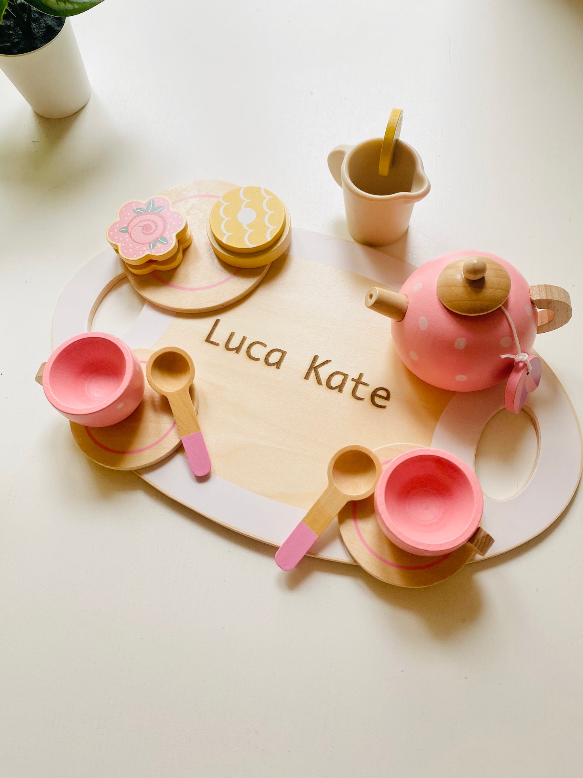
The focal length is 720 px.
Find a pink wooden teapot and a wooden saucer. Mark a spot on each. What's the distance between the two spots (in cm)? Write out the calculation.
Pink wooden teapot: pixel (472, 323), depth: about 48.6 cm
Wooden saucer: pixel (198, 260), depth: about 58.9 cm
Offset in the image plane: about 20.6 cm
Depth offset = 58.9 - 48.6 = 10.3 cm
Distance = sqrt(offset in the image plane^2 + depth offset^2) = sqrt(20.6^2 + 10.3^2) = 23.0 cm
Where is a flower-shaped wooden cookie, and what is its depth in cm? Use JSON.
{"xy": [148, 231], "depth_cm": 57.3}
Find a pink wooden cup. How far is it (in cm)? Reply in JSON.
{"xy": [428, 502], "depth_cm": 51.3}
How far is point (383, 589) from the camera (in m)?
0.520
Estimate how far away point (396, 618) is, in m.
0.515
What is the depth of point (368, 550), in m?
0.511
